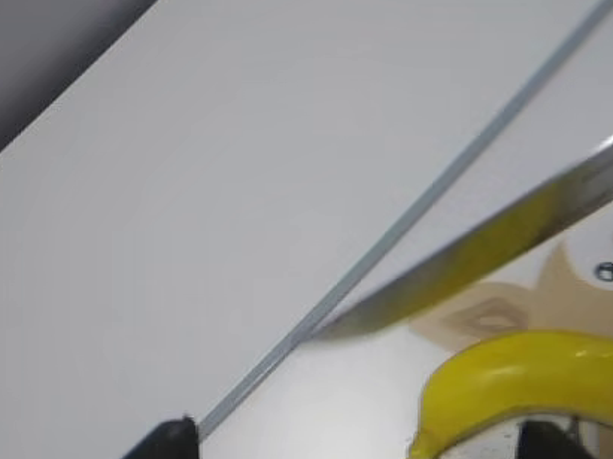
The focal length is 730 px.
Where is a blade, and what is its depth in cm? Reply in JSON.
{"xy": [576, 185], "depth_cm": 35.2}
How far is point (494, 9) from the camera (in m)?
0.390
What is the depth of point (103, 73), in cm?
45.5
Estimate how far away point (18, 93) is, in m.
0.473
